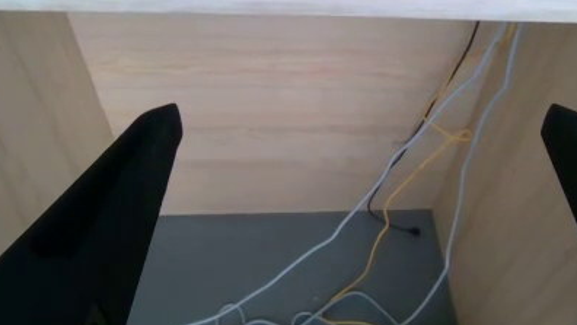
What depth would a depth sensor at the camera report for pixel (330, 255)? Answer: ~45 in.
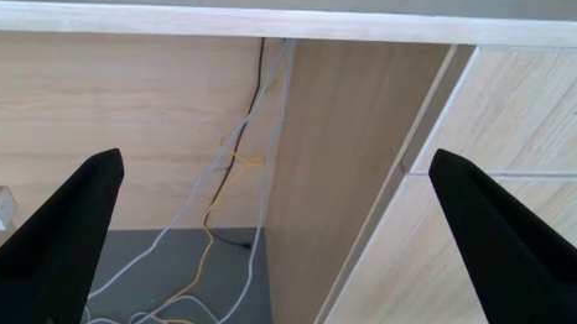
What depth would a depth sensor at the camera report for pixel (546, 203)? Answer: ~19 in.
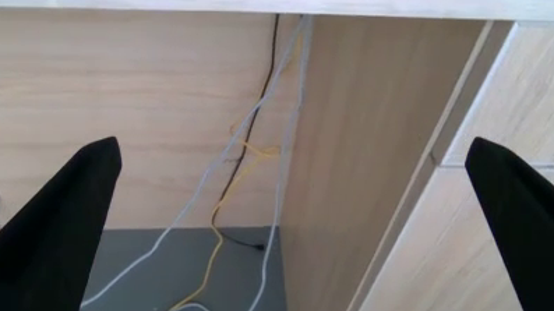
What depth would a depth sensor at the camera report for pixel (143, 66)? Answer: ~33 in.
